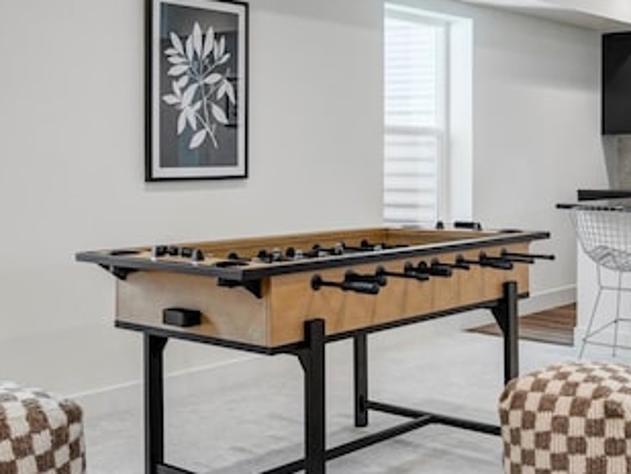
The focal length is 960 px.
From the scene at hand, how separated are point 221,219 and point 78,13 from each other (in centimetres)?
127

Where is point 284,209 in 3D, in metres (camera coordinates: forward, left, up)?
(5.39, 0.17, 0.16)

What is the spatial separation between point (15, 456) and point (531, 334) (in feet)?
13.7

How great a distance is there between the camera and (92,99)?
4493mm

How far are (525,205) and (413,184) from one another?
1147mm

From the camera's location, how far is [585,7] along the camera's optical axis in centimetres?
671

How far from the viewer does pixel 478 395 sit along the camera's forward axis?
188 inches

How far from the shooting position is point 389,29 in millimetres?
6355

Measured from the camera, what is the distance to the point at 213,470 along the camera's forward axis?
12.4ft

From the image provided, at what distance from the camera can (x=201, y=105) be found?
4.89 m

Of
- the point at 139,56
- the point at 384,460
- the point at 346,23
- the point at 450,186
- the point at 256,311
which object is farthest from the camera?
the point at 450,186

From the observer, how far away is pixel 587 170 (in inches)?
308

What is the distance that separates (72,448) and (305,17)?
10.3ft

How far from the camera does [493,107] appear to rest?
6.85 meters

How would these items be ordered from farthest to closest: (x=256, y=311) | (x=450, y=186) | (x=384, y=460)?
(x=450, y=186) > (x=384, y=460) > (x=256, y=311)

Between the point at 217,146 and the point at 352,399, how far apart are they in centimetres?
145

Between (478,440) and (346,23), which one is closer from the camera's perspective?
(478,440)

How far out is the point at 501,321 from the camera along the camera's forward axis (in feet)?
12.7

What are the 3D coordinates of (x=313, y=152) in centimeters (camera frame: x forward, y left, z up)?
(555, 1, 49)

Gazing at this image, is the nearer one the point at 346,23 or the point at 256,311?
the point at 256,311

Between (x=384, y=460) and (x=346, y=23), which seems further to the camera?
(x=346, y=23)

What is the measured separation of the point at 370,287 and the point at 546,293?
468 cm

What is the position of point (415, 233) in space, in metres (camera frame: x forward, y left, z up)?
(4.13, -0.43, 0.01)
